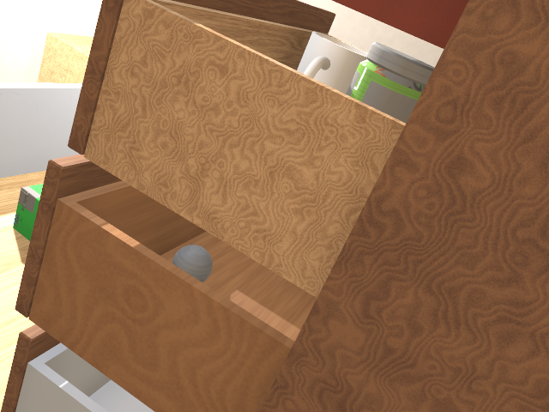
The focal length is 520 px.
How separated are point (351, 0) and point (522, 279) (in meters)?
0.143

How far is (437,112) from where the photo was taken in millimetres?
214

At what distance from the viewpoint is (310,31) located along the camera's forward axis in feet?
1.745

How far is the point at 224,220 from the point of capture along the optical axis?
0.948 feet

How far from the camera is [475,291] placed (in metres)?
0.224

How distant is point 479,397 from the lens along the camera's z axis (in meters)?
0.235

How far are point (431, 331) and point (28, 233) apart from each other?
60.8cm

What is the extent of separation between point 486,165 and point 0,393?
0.478m

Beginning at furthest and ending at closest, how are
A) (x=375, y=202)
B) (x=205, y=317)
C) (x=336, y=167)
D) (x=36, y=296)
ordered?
(x=36, y=296) → (x=205, y=317) → (x=336, y=167) → (x=375, y=202)

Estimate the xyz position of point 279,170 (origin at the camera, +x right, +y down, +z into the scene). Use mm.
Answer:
(2, -18, 269)

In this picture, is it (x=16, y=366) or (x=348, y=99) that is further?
(x=16, y=366)

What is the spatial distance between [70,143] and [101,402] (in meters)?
0.294

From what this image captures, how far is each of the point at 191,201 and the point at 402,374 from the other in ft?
0.474

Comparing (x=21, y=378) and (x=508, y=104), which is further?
(x=21, y=378)

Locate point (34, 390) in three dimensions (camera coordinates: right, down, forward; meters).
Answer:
(-0.181, 0.139, 0.391)

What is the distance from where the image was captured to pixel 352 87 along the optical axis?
44.3cm

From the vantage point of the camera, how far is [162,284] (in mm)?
317

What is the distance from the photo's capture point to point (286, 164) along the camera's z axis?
0.266 m

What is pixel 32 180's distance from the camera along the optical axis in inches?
32.80

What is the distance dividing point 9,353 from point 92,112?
342 millimetres

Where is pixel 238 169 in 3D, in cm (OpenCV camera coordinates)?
(-1.9, -2.0, 27.8)

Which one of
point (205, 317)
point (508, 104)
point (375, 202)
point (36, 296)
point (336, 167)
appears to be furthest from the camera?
point (36, 296)

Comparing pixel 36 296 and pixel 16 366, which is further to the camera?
pixel 16 366
